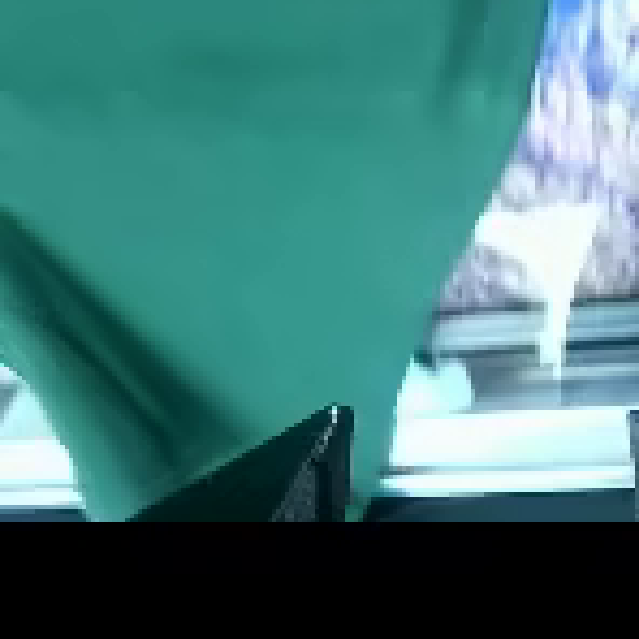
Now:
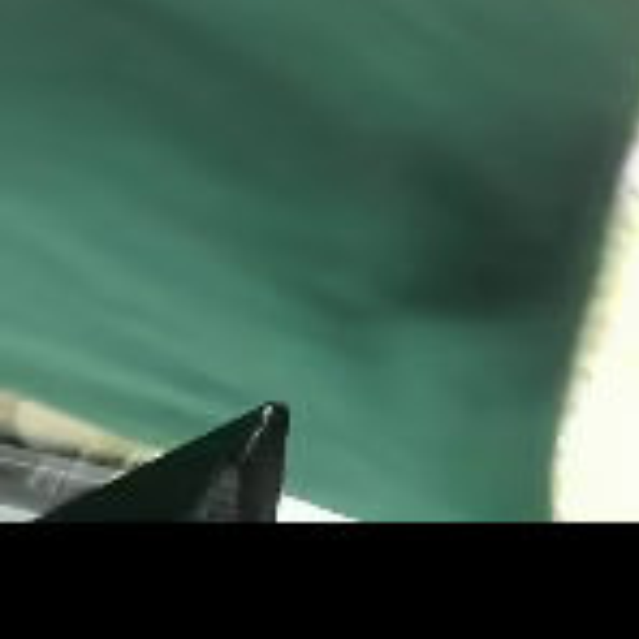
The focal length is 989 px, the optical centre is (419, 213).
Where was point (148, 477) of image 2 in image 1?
on the gripper
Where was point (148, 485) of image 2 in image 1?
on the gripper
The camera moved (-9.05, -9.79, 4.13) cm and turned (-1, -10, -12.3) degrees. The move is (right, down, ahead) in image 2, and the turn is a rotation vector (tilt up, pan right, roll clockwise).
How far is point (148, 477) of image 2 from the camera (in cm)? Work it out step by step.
Same point in image 1: it moves with the camera, so can't triangulate
Depth ≈ 15.1 cm
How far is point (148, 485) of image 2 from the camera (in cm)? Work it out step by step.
Same point in image 1: it moves with the camera, so can't triangulate
Depth ≈ 14.8 cm
